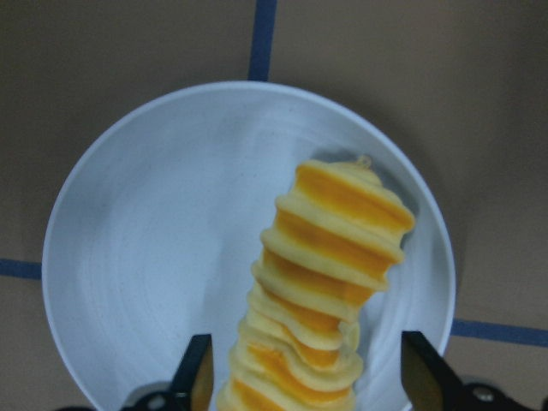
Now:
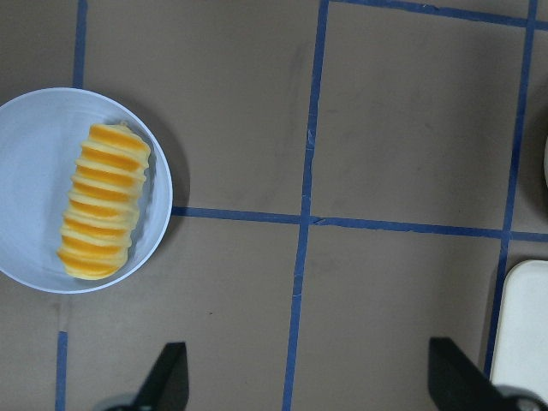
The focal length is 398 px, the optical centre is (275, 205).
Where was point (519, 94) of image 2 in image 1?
out of view
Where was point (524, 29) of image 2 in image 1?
out of view
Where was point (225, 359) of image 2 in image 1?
out of view
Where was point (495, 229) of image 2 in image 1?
out of view
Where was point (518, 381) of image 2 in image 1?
out of view
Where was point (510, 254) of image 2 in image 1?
out of view
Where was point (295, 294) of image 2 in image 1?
out of view
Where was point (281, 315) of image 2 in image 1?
out of view
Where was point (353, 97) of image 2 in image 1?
out of view
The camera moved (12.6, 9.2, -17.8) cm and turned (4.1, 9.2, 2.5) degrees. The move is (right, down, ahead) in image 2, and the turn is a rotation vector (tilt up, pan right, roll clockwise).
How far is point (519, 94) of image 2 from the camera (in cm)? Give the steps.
Same point in image 1: out of view, so can't triangulate
Estimated depth ~ 45.0 cm
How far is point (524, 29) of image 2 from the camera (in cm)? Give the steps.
Same point in image 1: out of view, so can't triangulate
Estimated depth ~ 44.4 cm
